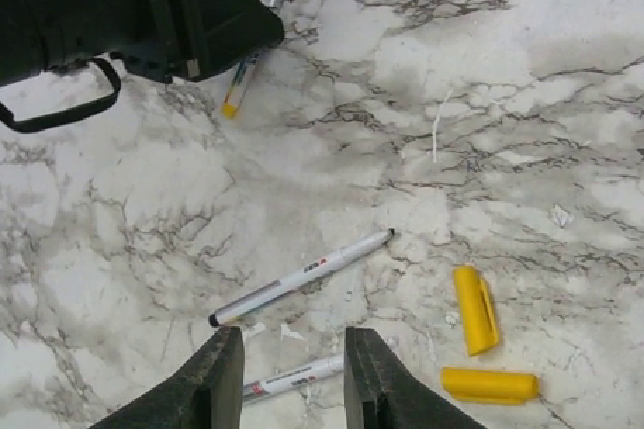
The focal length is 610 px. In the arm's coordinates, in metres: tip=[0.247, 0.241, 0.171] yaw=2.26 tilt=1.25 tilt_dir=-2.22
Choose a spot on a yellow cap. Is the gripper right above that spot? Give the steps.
Yellow cap: pixel (478, 322)
Going straight down, the gripper lands at: (496, 389)
Offset right in the image ~ -0.005 m
Offset up in the image ~ 0.031 m
Image right, in the arm's axes = (cos(yaw), sin(yaw)) = (cos(2.26), sin(2.26)) = (-0.636, 0.772)
Image up, in the arm's axes = (-sin(yaw), cos(yaw)) = (-0.772, -0.636)
Move = offset right * image right + offset up * image up = -0.005 * (-0.636, 0.772) + 0.031 * (-0.772, -0.636) = (-0.021, -0.024) m
Target = tip + move = (0.247, 0.241) + (-0.021, -0.024) = (0.226, 0.217) m
Distance to move = sqrt((-0.021)**2 + (-0.024)**2) = 0.032 m
Lined up (within 0.02 m)? 0.032 >= 0.02, so no
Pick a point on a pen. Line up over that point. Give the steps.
Pen: pixel (357, 249)
Going straight down, the gripper lands at: (496, 389)
Offset right in the image ~ -0.069 m
Offset up in the image ~ 0.079 m
Image right, in the arm's axes = (cos(yaw), sin(yaw)) = (cos(2.26), sin(2.26)) = (-0.636, 0.772)
Image up, in the arm's axes = (-sin(yaw), cos(yaw)) = (-0.772, -0.636)
Move = offset right * image right + offset up * image up = -0.069 * (-0.636, 0.772) + 0.079 * (-0.772, -0.636) = (-0.017, -0.104) m
Target = tip + move = (0.247, 0.241) + (-0.017, -0.104) = (0.230, 0.137) m
Distance to move = sqrt((-0.017)**2 + (-0.104)**2) = 0.105 m
Lined up before the move (within 0.02 m)? 0.105 >= 0.02, so no
